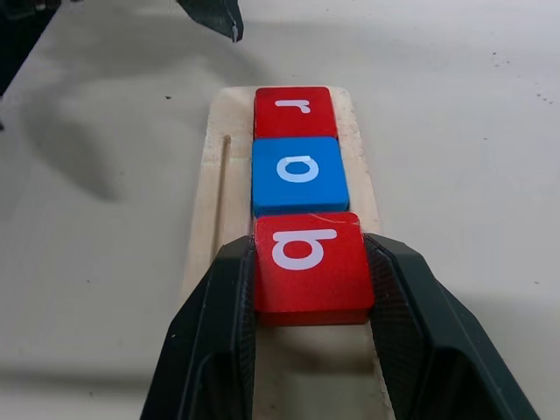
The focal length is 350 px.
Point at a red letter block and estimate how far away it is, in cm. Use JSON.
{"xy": [313, 282], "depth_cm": 8.6}
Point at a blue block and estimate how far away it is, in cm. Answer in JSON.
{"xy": [298, 171], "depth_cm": 11.7}
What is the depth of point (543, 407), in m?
0.085
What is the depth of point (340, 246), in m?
0.092
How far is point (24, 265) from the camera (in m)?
0.108
